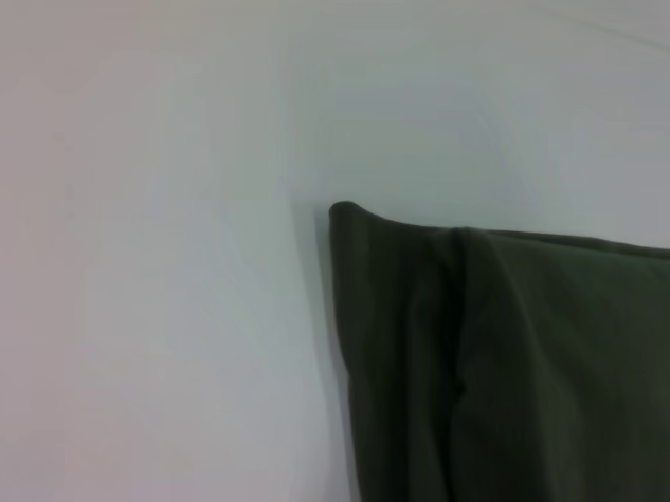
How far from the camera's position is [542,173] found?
313 millimetres

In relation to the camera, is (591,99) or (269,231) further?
(591,99)

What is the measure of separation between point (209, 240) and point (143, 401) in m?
0.060

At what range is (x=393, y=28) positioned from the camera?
0.319m

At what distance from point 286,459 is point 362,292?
6.4 cm

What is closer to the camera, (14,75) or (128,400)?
(128,400)

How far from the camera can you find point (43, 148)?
0.701 feet

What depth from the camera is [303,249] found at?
23.7 centimetres

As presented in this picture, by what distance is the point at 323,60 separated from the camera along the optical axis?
0.288 meters

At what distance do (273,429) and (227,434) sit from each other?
1.5 centimetres

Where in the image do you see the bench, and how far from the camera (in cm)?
[157,262], 21.2 cm

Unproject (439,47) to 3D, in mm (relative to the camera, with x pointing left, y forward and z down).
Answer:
(-52, 327, -103)

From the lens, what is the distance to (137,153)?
0.745 ft

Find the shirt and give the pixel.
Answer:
(505,367)

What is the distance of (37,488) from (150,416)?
0.034 meters

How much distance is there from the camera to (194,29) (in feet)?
0.870

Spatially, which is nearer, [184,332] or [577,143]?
[184,332]

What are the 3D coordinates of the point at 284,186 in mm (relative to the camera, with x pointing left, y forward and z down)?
(19, 247, -25)

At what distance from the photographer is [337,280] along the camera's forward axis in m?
0.231
